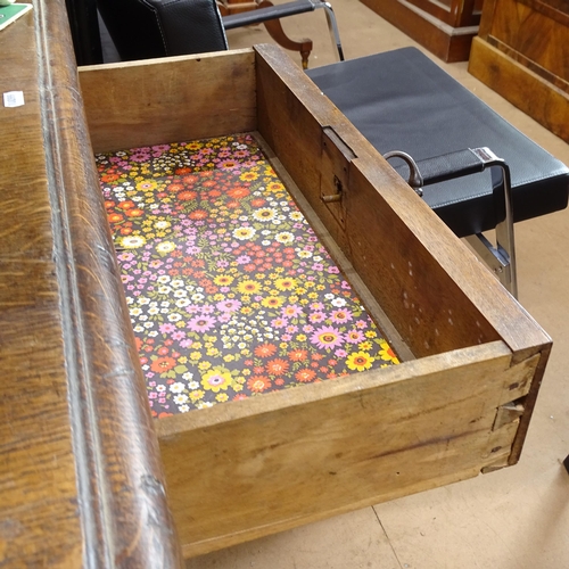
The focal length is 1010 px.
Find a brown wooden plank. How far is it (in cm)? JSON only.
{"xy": [335, 445], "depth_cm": 82.3}
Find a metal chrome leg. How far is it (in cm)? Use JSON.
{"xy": [503, 232], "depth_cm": 136.2}
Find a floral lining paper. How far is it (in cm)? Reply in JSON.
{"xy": [228, 278], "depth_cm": 110.8}
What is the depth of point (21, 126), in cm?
88.9
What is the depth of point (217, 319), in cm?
105.3
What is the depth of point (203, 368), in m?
1.000
